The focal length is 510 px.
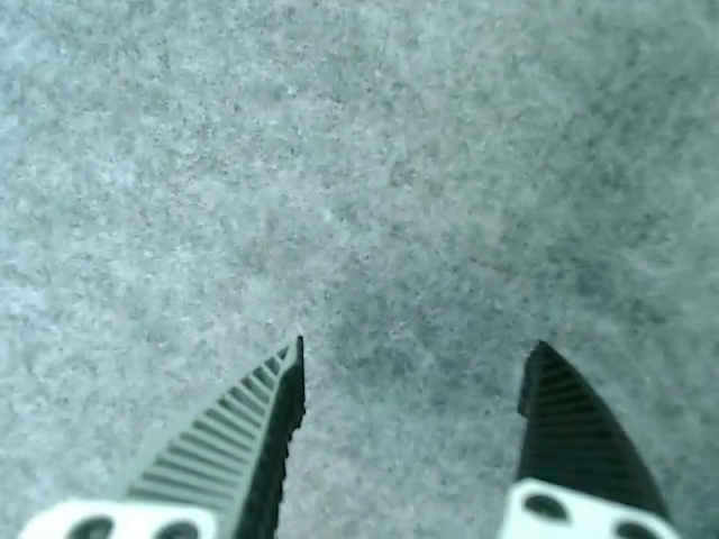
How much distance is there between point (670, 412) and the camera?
13.0 centimetres

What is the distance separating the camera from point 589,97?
12.6 centimetres

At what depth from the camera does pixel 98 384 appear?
13.7 centimetres

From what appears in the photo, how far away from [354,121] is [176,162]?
46 millimetres

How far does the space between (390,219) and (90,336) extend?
0.277ft

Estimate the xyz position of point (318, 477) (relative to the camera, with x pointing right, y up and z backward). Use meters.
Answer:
(-0.008, -0.057, -0.136)

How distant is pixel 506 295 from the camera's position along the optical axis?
0.130 m

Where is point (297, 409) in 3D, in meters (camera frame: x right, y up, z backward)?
(-0.011, -0.032, -0.114)

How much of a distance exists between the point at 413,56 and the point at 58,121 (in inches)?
3.59

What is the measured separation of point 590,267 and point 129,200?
118 millimetres

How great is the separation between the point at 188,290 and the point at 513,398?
8.8cm

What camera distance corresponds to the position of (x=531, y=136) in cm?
12.7

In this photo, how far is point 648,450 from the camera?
0.131 m

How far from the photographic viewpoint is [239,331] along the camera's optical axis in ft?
0.437

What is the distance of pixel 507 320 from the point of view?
130 mm

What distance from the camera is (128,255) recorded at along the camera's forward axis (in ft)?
0.436

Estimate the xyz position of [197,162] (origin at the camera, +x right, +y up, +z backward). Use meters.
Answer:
(-0.038, 0.026, -0.130)

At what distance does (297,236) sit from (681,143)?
98mm
